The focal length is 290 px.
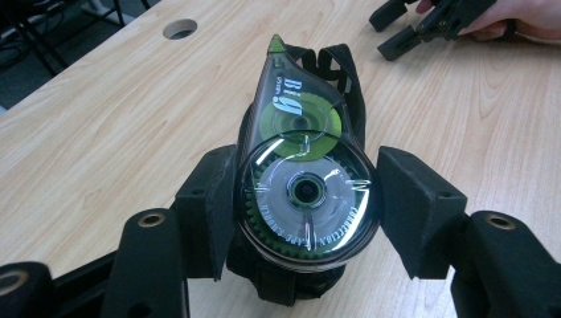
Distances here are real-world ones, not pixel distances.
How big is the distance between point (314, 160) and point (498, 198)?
0.21m

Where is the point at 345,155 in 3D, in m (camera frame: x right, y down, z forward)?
(0.022, -0.001, 0.097)

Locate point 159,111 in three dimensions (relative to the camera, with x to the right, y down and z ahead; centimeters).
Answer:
(-13.4, -5.2, 31.7)

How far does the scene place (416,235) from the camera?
7.9 cm

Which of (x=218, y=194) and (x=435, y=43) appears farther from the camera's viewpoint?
(x=435, y=43)

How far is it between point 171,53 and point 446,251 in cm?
38.8

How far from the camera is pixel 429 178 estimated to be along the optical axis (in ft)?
0.27

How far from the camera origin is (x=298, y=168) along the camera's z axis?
96 millimetres

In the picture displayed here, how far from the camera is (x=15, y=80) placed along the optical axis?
4.438 ft

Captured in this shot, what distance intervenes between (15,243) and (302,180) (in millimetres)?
285

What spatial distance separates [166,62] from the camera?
36.5cm

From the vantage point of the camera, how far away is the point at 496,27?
0.30 m

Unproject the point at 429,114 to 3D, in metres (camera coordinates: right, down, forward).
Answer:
(0.146, -0.044, 0.281)

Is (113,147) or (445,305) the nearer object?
(445,305)

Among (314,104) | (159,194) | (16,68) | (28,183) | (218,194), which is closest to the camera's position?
(218,194)

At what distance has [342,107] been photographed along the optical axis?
0.391 ft

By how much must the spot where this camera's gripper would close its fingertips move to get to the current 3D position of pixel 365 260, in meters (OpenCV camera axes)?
(0.053, 0.067, 0.097)

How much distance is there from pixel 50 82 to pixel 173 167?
238 millimetres

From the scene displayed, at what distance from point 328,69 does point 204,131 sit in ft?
0.45

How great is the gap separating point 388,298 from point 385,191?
0.448 ft

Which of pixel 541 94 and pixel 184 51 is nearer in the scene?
pixel 541 94

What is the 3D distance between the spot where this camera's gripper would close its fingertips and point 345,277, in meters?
0.13

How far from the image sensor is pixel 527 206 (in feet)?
0.73

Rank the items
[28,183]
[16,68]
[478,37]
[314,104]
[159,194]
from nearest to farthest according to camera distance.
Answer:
[314,104] → [159,194] → [28,183] → [478,37] → [16,68]

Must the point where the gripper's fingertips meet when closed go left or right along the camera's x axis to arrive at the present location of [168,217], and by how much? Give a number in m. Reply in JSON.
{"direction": "left", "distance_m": 0.037}

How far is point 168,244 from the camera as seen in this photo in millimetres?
61

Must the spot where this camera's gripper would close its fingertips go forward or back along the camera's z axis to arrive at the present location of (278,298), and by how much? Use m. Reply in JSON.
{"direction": "forward", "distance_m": 0.047}
